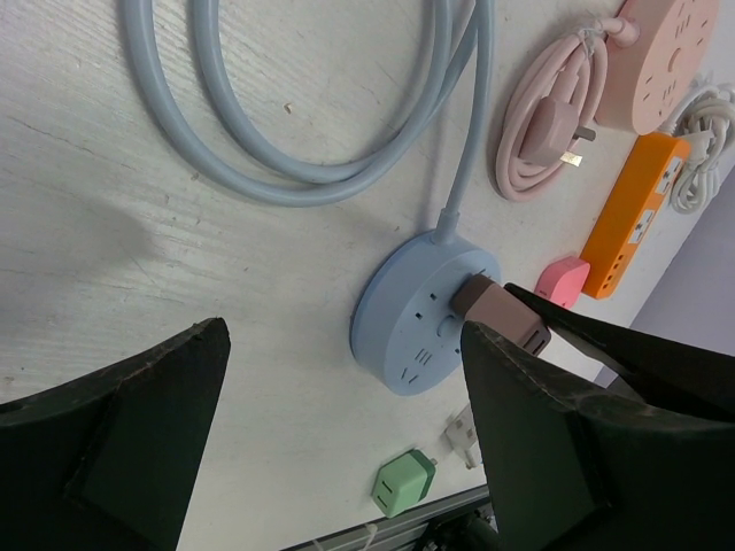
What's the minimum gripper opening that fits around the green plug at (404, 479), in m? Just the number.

0.059

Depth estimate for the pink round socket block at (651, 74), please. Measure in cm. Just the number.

28.9

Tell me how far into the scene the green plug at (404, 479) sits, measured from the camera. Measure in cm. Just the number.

36.4

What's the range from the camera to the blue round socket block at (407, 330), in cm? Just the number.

24.3

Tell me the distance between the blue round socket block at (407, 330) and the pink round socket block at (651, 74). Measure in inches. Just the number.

9.2

